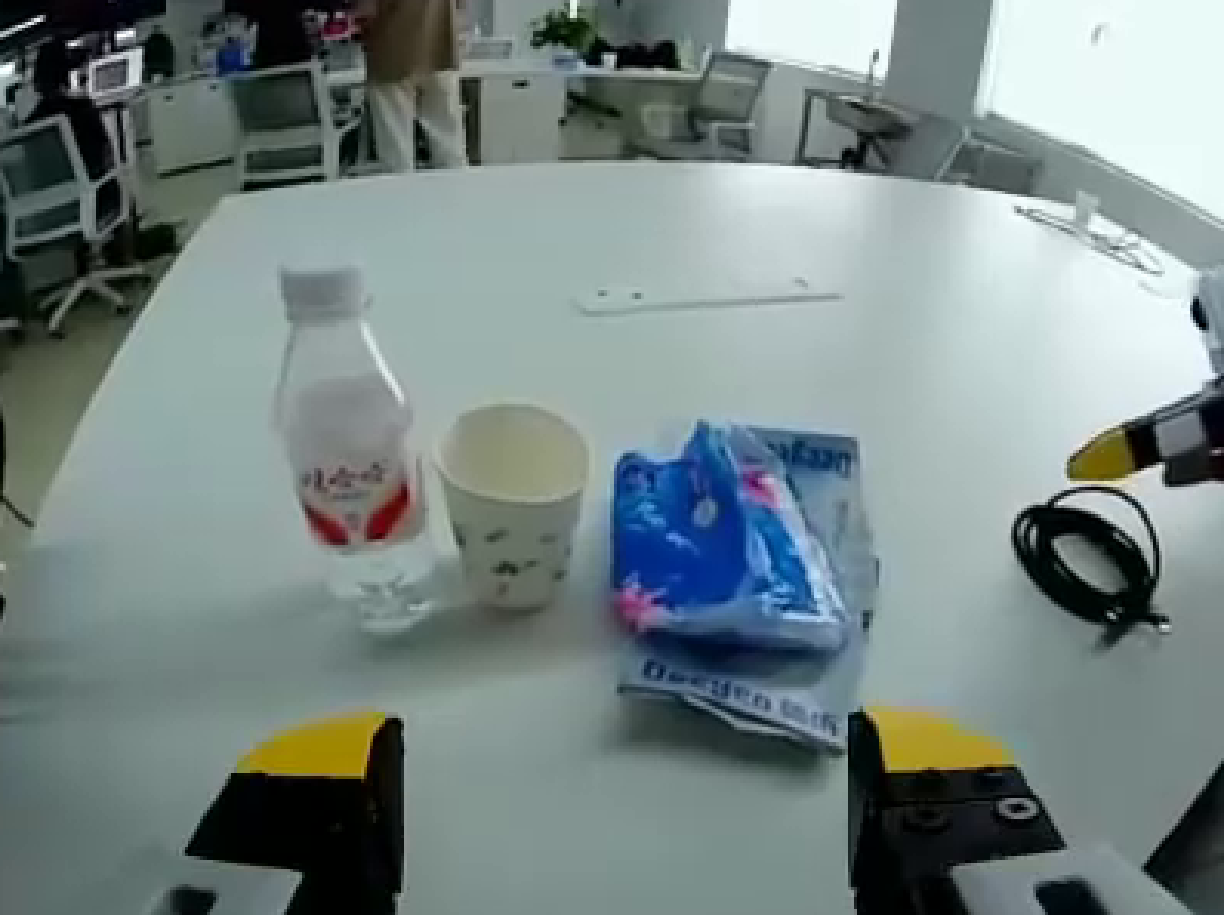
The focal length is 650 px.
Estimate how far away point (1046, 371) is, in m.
0.58
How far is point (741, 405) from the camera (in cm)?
46.9
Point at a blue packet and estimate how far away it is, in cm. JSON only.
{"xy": [719, 562], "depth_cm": 29.6}
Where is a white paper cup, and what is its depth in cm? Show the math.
Pixel: (507, 457)
Opposite edges: (511, 405), (511, 608)
Span in the image = 608 - 405 = 203 px
Physical span ~ 9.5 cm
Distance = focal length * physical span / span in the image = 650 * 9.5 / 203 = 30.4 cm
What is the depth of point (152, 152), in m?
3.95
